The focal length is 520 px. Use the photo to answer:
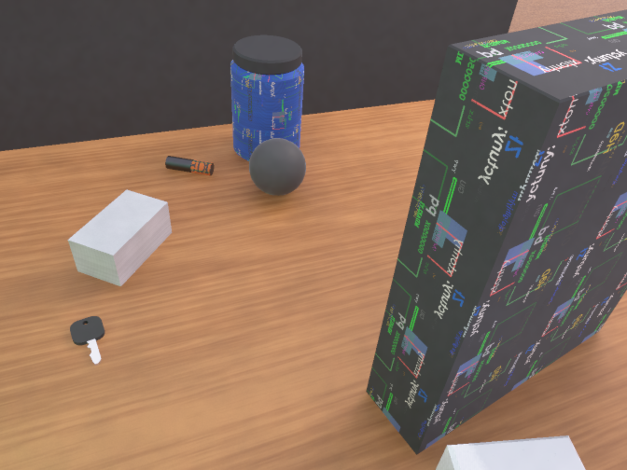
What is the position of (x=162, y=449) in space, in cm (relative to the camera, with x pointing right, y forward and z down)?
(-9.7, 33.8, 13.8)

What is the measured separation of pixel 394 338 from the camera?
1.057 feet

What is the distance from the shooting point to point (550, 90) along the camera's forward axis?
18.5 centimetres

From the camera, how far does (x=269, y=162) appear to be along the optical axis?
512mm

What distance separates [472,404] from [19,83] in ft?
2.868

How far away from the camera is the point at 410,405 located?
1.088 feet

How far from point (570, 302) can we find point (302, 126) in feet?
1.377

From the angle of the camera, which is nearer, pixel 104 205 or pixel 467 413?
pixel 467 413

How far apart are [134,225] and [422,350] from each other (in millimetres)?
270

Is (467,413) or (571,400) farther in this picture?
(571,400)

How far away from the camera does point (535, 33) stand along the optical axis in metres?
0.232

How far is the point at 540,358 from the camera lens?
379mm

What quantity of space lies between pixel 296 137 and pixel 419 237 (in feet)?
1.129

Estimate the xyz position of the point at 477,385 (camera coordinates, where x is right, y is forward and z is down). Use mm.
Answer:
(103, 328, 95)

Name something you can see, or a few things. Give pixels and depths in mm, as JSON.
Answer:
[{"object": "ball", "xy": [277, 166], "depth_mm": 511}, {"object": "block", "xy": [120, 237], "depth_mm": 434}, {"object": "jar", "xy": [266, 91], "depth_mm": 530}, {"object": "battery", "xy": [189, 165], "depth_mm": 563}]

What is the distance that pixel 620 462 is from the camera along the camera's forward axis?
0.351 meters

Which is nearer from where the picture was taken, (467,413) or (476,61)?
(476,61)

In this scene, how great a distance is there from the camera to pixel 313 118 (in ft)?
2.247
